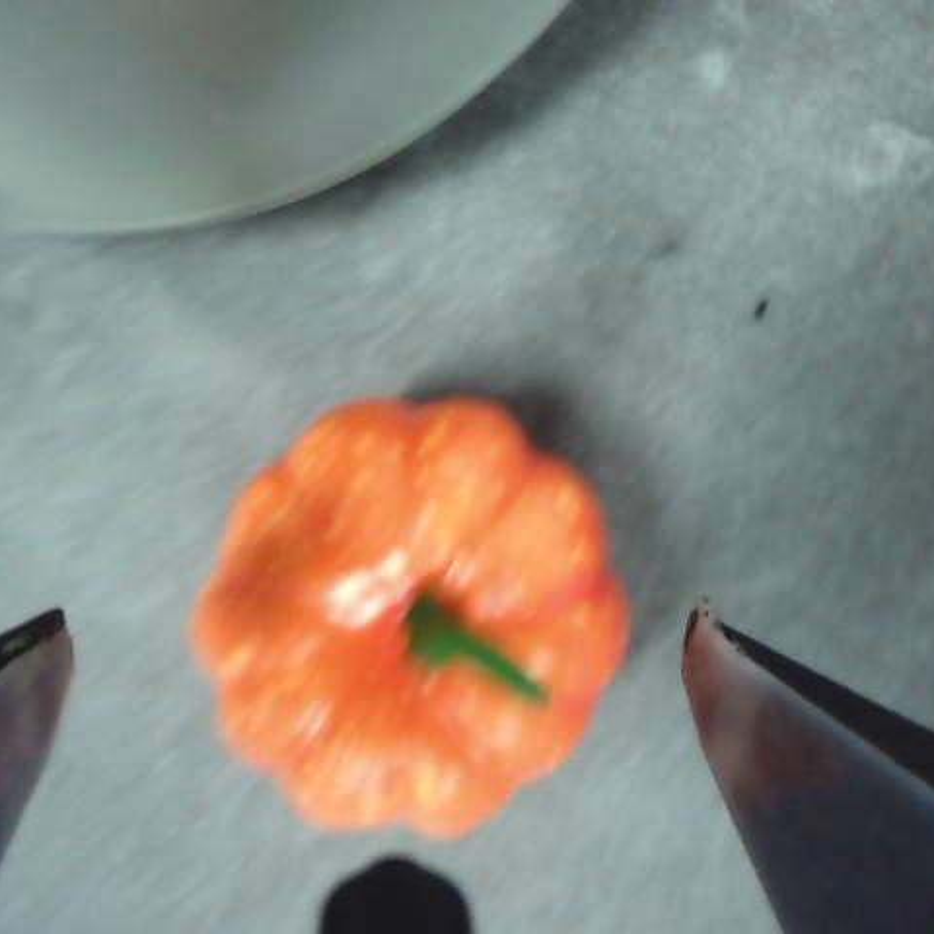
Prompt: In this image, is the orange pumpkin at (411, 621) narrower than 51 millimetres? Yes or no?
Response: no

